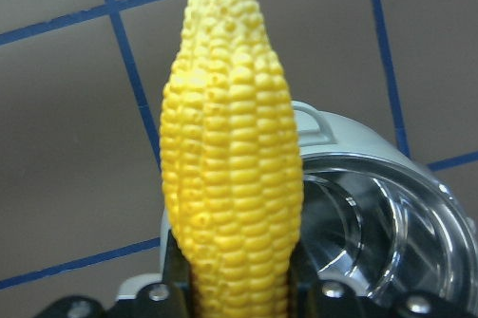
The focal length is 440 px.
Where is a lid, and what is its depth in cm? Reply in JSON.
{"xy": [386, 230], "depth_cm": 39.8}
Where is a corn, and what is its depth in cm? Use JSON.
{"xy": [231, 163], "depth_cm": 12.5}
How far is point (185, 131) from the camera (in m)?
0.13
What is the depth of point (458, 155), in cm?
44.6
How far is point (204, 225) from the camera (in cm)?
12.8
